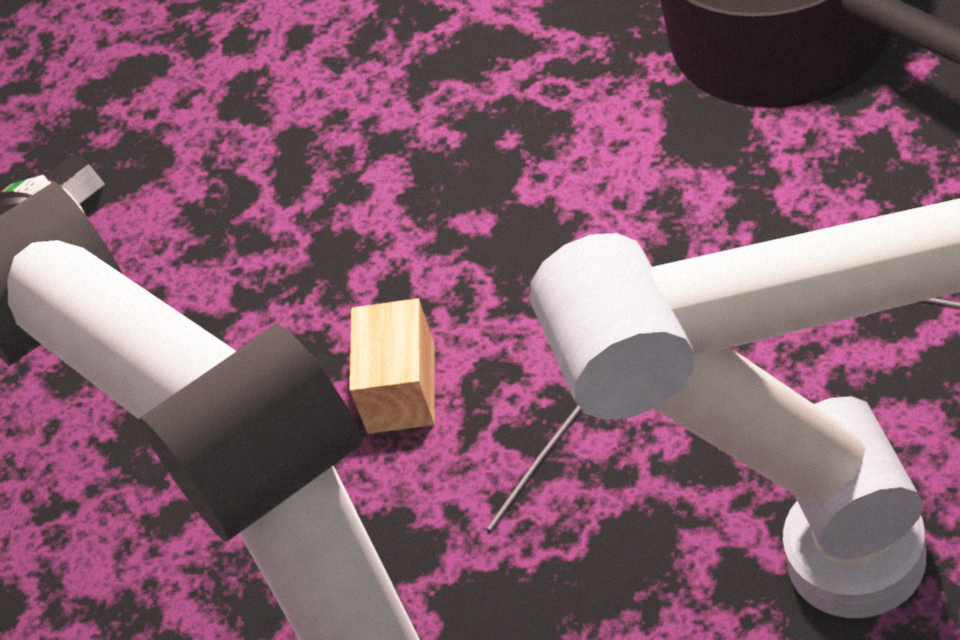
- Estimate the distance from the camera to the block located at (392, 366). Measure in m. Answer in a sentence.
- The block located at (392, 366) is at a depth of 1.46 m.
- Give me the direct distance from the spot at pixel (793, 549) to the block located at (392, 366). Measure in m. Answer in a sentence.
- The direct distance between the spot at pixel (793, 549) and the block located at (392, 366) works out to 0.30 m.
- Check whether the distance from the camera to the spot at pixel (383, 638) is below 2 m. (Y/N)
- Y
